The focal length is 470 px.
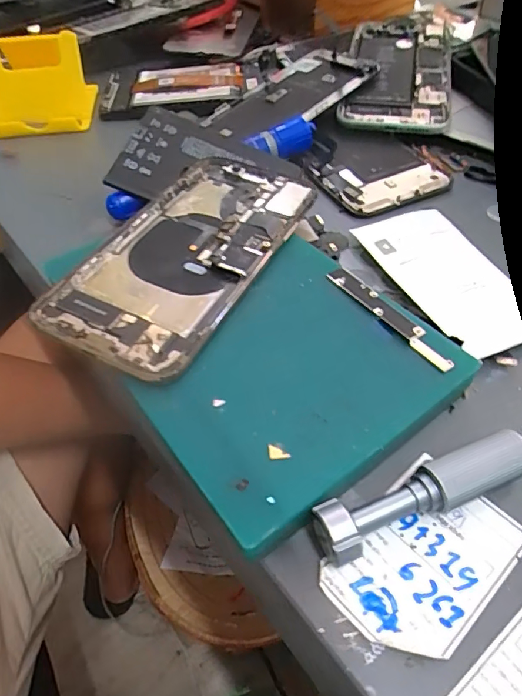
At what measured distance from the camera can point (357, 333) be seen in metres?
0.185

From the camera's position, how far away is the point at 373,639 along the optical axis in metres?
0.129

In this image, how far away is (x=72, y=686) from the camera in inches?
28.82

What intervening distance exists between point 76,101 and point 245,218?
25.5 cm

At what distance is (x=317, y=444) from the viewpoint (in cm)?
15.3

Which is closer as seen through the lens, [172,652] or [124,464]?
[124,464]

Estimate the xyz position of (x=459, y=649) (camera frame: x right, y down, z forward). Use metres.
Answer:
(0.054, 0.082, 0.127)

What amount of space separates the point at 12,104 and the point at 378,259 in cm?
34.0

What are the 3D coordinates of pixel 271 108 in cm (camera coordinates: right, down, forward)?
(0.7, -17.0, 33.1)

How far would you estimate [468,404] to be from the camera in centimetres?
18.1

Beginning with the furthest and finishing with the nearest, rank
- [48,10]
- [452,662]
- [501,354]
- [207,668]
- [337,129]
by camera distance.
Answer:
[207,668] → [48,10] → [337,129] → [501,354] → [452,662]

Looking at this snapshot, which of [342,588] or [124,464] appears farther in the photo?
[124,464]

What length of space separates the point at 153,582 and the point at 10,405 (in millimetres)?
324

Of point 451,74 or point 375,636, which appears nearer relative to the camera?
point 375,636

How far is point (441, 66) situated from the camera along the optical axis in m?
0.341

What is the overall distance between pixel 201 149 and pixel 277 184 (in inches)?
2.13

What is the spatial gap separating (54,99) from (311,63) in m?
0.211

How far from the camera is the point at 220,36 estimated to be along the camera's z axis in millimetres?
429

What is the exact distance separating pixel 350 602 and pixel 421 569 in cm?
2.4

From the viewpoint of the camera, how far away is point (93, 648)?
76.2 centimetres

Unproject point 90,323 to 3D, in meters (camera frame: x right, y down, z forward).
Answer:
(-0.067, -0.010, 0.184)

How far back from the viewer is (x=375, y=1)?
1.409 feet

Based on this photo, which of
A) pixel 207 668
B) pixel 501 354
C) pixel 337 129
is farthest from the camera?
pixel 207 668
